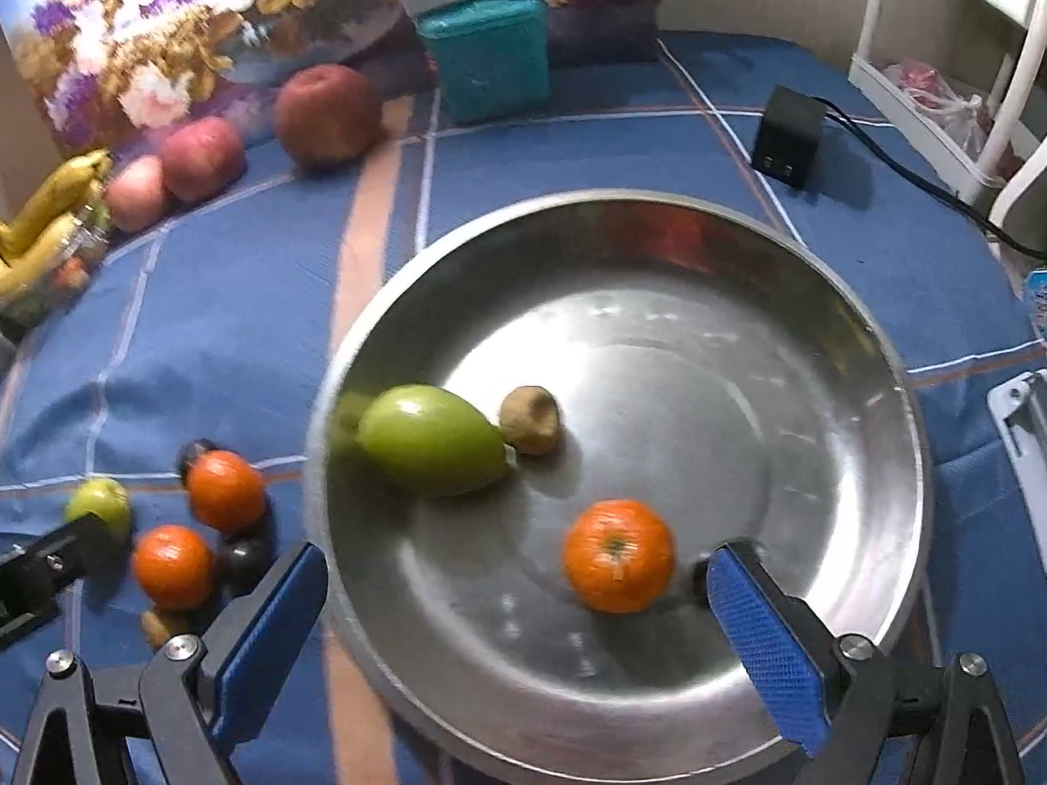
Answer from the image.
the green fruit located at column 435, row 444, width
Answer in centimeters. Digits only.
4.9
How far is the metal bowl from me, looking through this camera, in centimeters? Digits only.
18.8
I want to know how far the green fruit located at column 435, row 444 is from the teal box located at column 487, row 43. Answer in centimeters. Digits only.
25.5
